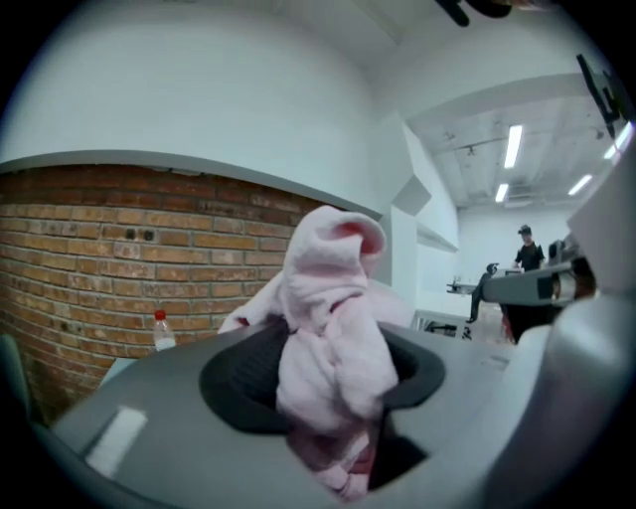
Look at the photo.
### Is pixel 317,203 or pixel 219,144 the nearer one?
pixel 219,144

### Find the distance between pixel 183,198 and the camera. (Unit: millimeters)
approx. 398 mm

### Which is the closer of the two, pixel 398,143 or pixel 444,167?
pixel 398,143

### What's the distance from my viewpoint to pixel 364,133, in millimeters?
approx. 809 mm

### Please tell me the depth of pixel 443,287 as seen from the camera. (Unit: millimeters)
approx. 2399 mm

